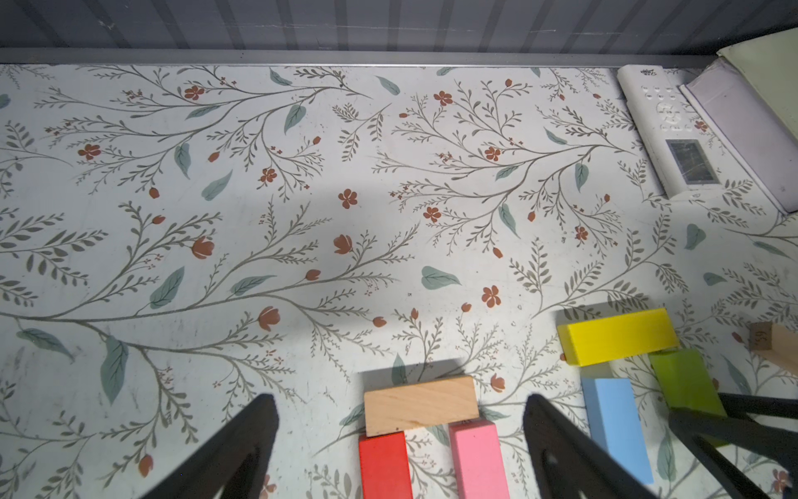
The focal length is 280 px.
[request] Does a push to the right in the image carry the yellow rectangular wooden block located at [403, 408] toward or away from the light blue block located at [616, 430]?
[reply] Toward.
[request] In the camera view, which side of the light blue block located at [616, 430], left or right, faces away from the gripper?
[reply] Right.
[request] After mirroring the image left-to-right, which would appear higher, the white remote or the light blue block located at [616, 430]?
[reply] The white remote.
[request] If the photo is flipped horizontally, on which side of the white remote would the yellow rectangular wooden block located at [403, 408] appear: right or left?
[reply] Right.
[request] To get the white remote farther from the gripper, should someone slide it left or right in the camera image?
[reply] Right.
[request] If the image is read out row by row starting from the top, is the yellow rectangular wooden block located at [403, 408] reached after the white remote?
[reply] Yes.
